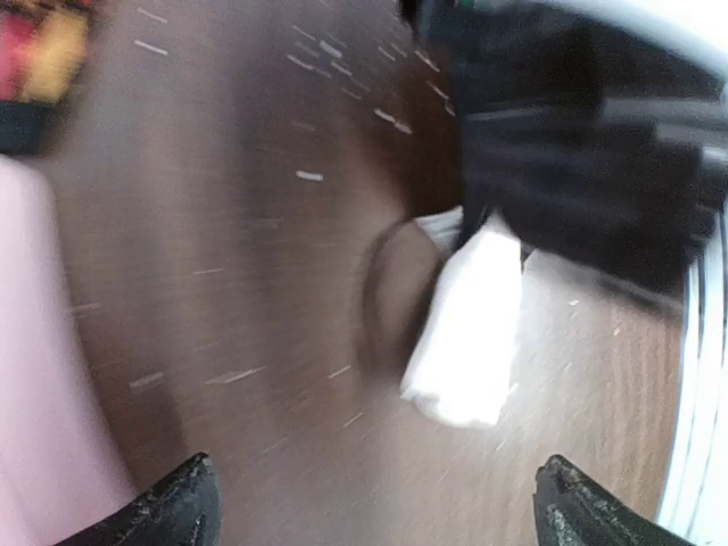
If I drew a straight line from the point at (383, 55) to the point at (232, 338), how long would it be?
A. 31 centimetres B. 15 centimetres C. 7 centimetres D. 65 centimetres
B
How far away does the point at (461, 214) sit from the point where this was shot?
A. 16 centimetres B. 36 centimetres C. 78 centimetres
A
Estimate the real-world distance between the point at (275, 236) and the point at (357, 397).
A. 12 centimetres B. 5 centimetres C. 8 centimetres
C
I'd like the distance from the camera to the point at (383, 55).
A. 8 centimetres B. 16 centimetres C. 30 centimetres D. 58 centimetres
B
What is the distance between the camera and the point at (454, 466)?
A. 17 centimetres B. 30 centimetres
A
What is the distance between the camera and the point at (357, 397)?
A. 24 centimetres B. 16 centimetres
B
